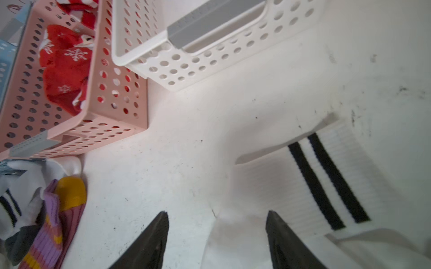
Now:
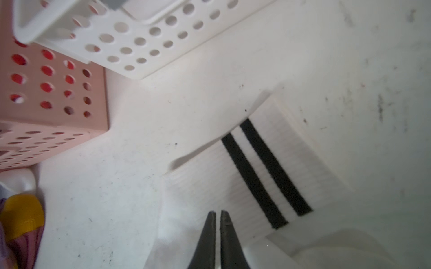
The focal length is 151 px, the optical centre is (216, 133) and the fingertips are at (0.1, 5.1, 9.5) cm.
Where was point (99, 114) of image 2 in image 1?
[142, 116]
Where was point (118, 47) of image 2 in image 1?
[169, 69]
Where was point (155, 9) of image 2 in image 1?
[200, 47]
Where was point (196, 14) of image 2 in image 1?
[225, 50]
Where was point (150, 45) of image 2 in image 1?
[190, 68]
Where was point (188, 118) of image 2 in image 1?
[212, 121]
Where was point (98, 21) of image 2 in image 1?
[163, 53]
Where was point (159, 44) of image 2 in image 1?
[196, 67]
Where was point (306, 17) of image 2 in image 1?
[302, 54]
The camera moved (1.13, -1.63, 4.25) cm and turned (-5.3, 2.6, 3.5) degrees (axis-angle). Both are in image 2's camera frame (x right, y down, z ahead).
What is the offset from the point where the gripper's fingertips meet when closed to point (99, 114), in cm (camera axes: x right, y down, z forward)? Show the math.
Same point in image 1: (142, 116)
Lens distortion: small
With the camera's turn undone = (142, 116) rotated by (5.3, -2.6, -3.5) degrees = (131, 106)
Disparity in x = 131 - 99 = 32 px
Pixels from centre = 131 - 216 = -85 px
Depth = (focal length * move right - pixels from centre * move ahead) / disparity = (151 * 1.13 - (-85) * 4.25) / 32 = (170.63 - (-361.25)) / 32 = 531.88 / 32 = 16.6 cm
Right of the camera ≈ -12.9 cm
Down from the camera ≈ -1.9 cm
Offset = (right, down, depth) - fingertips = (-12.9, -1.9, 16.6) - (0.1, 5.1, 9.5) = (-13.0, -7.0, 7.1) cm
Between the fingers? no
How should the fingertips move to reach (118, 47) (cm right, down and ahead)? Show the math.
Same point in image 1: (169, 69)
Lens distortion: small
With the camera's turn undone = (169, 69) rotated by (5.3, -2.6, -3.5) degrees = (155, 54)
Disparity in x = 155 - 118 = 37 px
Pixels from centre = 155 - 216 = -61 px
Depth = (focal length * move right - pixels from centre * move ahead) / disparity = (151 * 1.13 - (-61) * 4.25) / 37 = (170.63 - (-259.25)) / 37 = 429.88 / 37 = 11.6 cm
Right of the camera ≈ -7.5 cm
Down from the camera ≈ -6.1 cm
Offset = (right, down, depth) - fingertips = (-7.5, -6.1, 11.6) - (0.1, 5.1, 9.5) = (-7.6, -11.2, 2.1) cm
Between the fingers? no
